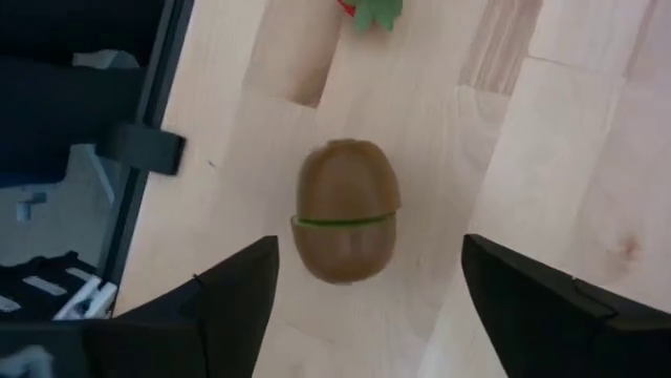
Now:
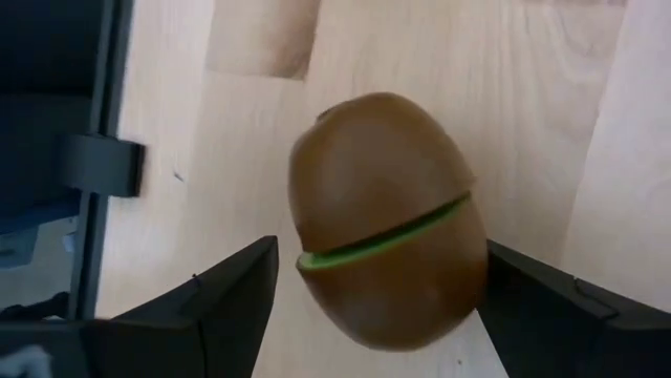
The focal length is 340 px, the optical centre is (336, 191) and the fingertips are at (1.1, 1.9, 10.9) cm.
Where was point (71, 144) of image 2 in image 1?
[118, 129]
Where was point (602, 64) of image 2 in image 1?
[497, 128]
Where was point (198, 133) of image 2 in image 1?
[231, 135]
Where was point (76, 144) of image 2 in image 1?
[122, 129]
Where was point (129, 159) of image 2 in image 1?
[173, 146]
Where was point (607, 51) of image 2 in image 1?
[500, 121]
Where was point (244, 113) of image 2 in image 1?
[269, 125]
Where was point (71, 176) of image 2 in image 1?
[116, 153]
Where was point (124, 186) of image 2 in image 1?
[167, 166]
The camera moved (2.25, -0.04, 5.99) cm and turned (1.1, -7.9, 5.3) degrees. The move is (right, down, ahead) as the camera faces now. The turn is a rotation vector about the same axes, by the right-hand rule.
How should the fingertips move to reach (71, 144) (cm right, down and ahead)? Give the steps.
Match in image 1: (118, 129)
Lens distortion: small
Corrected for the turn = (118, 129) rotated by (-1.1, 7.9, -5.3) degrees = (176, 157)
Disparity in x = 176 - 71 = 105 px
Pixels from centre = 176 - 336 = -160 px
Depth = (focal length * move right - pixels from centre * move ahead) / disparity = (340 * 2.25 - (-160) * 5.99) / 105 = (765 - (-958.4)) / 105 = 1723.4 / 105 = 16.4 cm
Right of the camera = (x - centre x) * depth / focal length = (71 - 336) * 16.4 / 340 = -12.8 cm
Down from the camera = (y - centre y) * depth / focal length = (144 - 191) * 16.4 / 340 = -2.3 cm
From the fingertips = (right, down, depth) - fingertips = (-12.8, -2.3, 16.4) - (1.1, 1.9, 10.9) = (-13.9, -4.2, 5.5) cm
Between the fingers? no
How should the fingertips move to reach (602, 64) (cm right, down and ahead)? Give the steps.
Match in image 1: (497, 128)
Lens distortion: small
Corrected for the turn = (497, 128) rotated by (-1.1, 7.9, -5.3) degrees = (551, 112)
Disparity in x = 551 - 602 = -51 px
Pixels from centre = 551 - 336 = 215 px
Depth = (focal length * move right - pixels from centre * move ahead) / disparity = (340 * 2.25 - 215 * 5.99) / (-51) = (765 - 1287.85) / (-51) = -522.85 / (-51) = 10.3 cm
Right of the camera ≈ 8.2 cm
Down from the camera ≈ -3.9 cm
From the fingertips = (right, down, depth) - fingertips = (8.2, -3.9, 10.3) - (1.1, 1.9, 10.9) = (7.1, -5.8, -0.6) cm
Between the fingers? no
